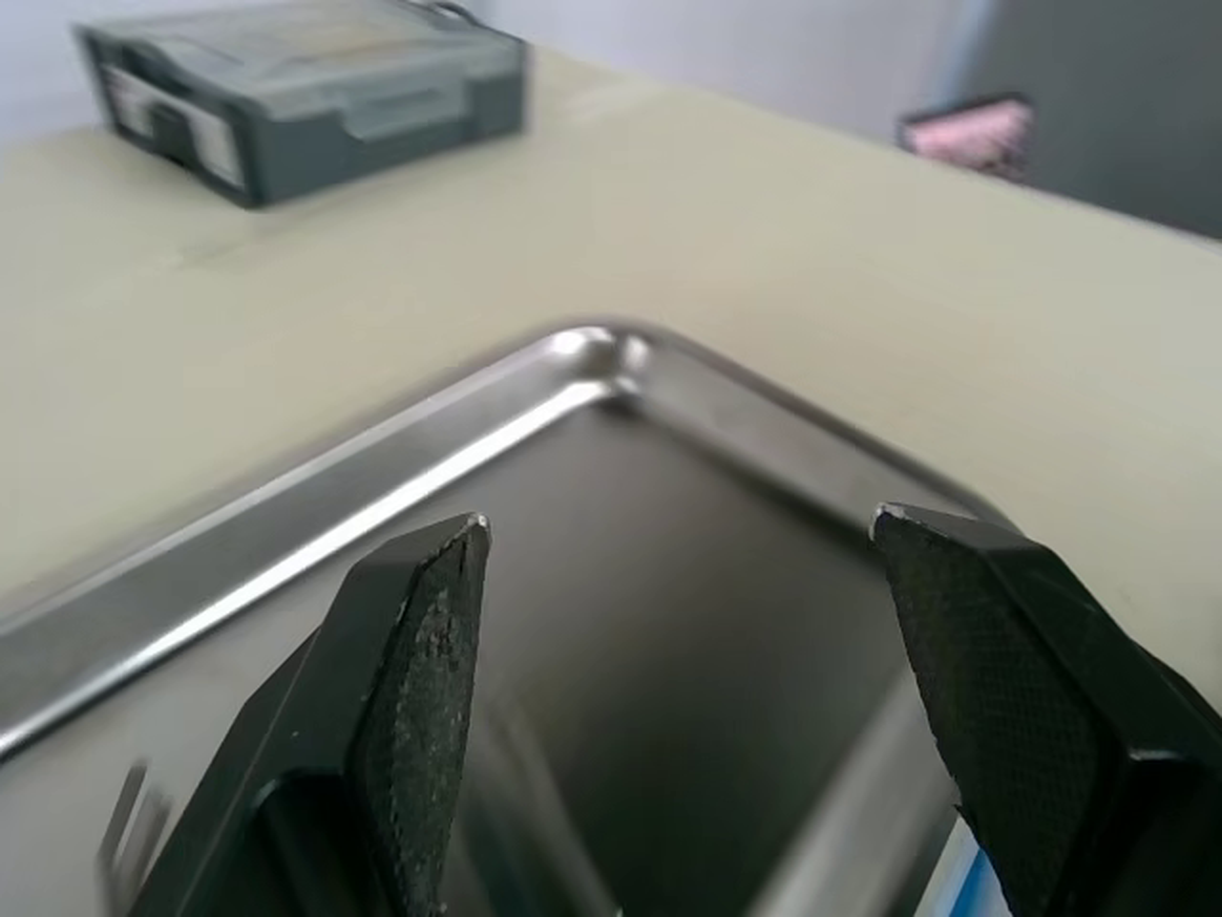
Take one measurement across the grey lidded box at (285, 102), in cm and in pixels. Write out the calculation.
Actual size ≈ 27.2 cm
Edges: (110, 122), (525, 76)
Apparent size = sqrt((525 - 110)^2 + (122 - 76)^2) = 418 px
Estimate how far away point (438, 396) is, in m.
0.274
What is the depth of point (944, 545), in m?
0.083
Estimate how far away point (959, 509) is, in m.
0.240
